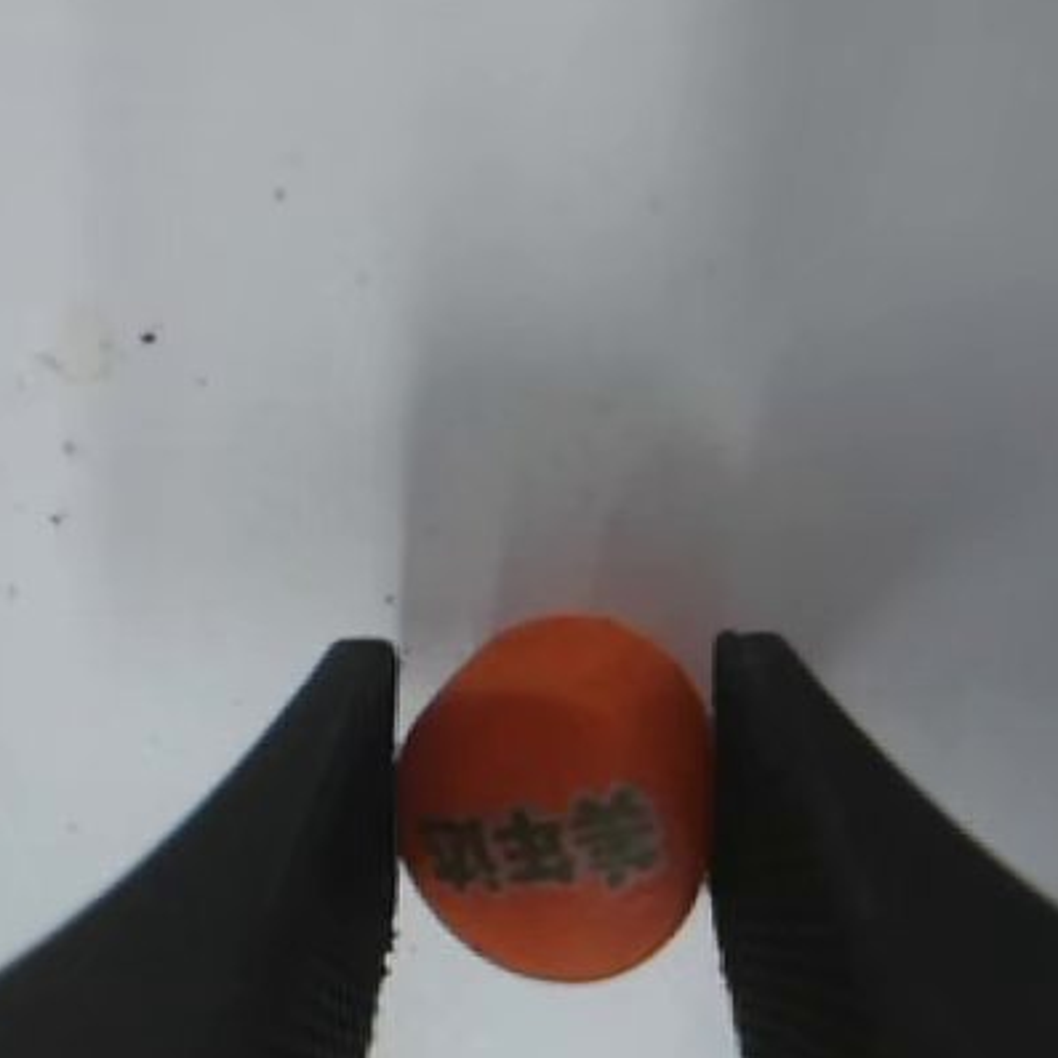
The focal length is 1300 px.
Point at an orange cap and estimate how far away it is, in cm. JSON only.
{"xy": [555, 795], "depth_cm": 11.3}
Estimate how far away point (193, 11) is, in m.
0.119
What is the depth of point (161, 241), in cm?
12.6
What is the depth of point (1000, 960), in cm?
7.1
